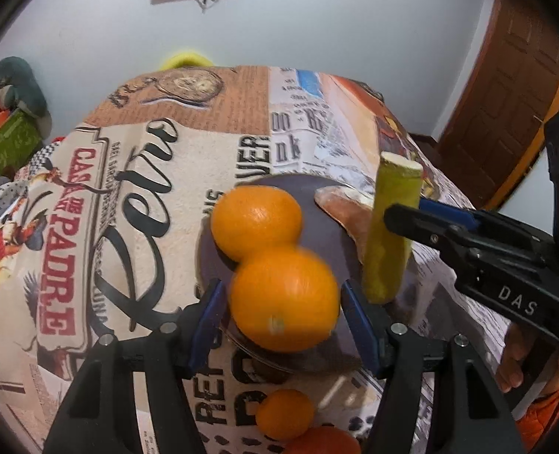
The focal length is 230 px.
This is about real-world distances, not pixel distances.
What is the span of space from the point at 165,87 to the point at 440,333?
0.519 m

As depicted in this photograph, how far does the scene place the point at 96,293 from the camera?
0.141 meters

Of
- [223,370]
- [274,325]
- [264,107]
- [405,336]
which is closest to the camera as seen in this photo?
[405,336]

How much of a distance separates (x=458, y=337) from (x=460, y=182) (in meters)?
2.178

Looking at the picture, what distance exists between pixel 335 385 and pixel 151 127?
35.2 cm

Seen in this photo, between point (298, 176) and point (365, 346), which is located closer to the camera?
point (365, 346)

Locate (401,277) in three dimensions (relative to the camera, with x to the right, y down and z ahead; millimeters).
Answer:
(93, 39, 154)

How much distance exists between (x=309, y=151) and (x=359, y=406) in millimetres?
290

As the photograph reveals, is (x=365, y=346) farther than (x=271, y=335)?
No

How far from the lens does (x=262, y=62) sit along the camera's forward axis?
97.2 cm

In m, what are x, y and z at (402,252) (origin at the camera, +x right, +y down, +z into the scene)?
(0.086, 0.018, 0.143)

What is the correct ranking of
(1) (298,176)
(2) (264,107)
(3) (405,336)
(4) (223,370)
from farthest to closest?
(2) (264,107) → (1) (298,176) → (4) (223,370) → (3) (405,336)

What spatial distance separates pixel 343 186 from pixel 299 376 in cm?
18.7

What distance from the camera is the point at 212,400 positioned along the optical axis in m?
0.116

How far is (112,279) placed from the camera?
15.1 centimetres

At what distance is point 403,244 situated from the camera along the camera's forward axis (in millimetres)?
140

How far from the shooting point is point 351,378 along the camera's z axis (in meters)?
0.136

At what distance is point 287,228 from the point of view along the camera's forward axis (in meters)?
0.153

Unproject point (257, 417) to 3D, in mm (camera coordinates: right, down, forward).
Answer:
(-14, 115, 101)

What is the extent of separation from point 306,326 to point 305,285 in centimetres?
1.9

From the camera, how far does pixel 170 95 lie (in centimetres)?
30.0

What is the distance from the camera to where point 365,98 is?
41.6 centimetres

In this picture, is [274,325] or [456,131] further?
[456,131]
